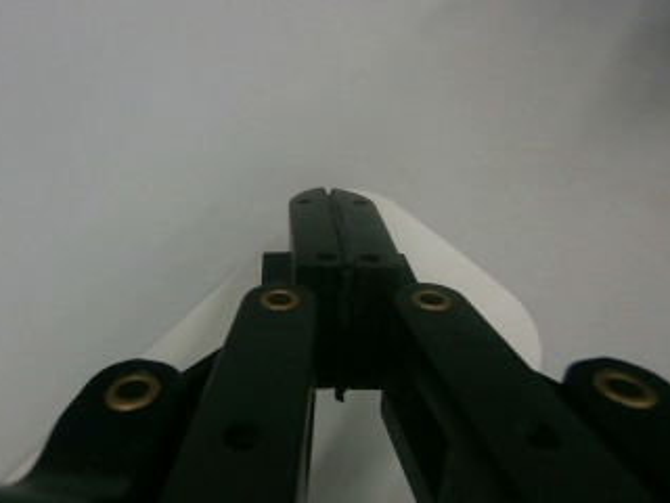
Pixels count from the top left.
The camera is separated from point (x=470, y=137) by eighteen centimetres.
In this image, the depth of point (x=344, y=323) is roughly nine centimetres.
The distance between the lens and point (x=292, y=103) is eighteen centimetres.
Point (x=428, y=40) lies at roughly twenty centimetres from the camera.
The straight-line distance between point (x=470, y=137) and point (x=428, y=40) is five centimetres.
